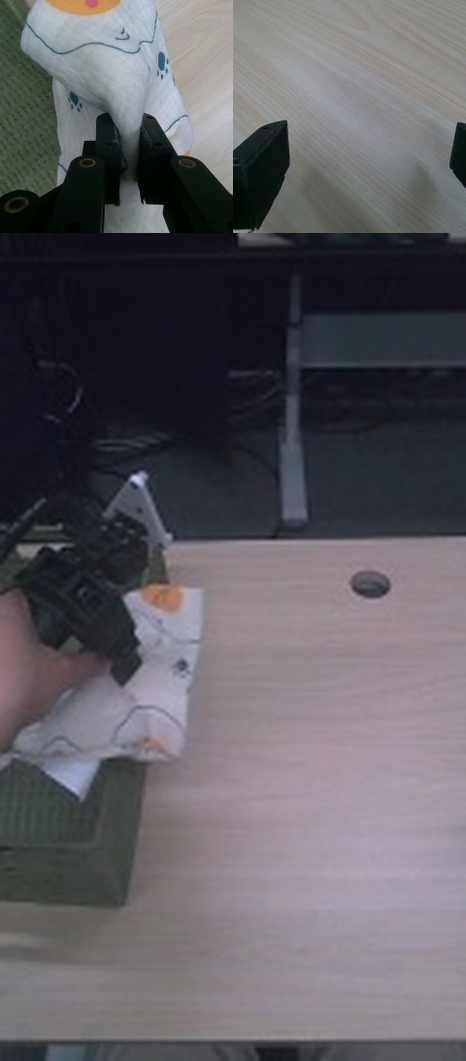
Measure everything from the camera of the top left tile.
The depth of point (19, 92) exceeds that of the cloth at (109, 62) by 21cm.
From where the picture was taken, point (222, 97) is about 32cm away.
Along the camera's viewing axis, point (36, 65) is 30cm out.
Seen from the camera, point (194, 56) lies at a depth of 31cm.
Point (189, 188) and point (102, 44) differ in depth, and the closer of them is point (189, 188).
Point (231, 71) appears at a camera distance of 32cm.
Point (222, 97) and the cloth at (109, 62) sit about 28cm from each other.
